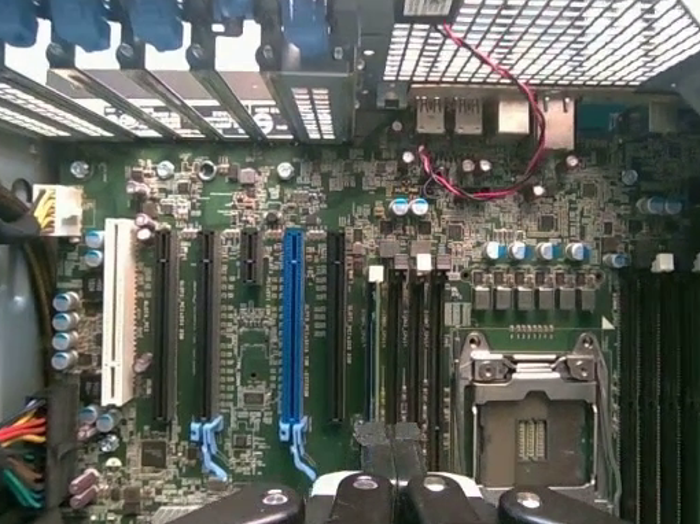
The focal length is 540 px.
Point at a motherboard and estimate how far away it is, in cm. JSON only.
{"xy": [264, 301], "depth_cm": 26.3}
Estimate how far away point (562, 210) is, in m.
0.268
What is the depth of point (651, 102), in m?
0.246
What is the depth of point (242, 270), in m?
0.256
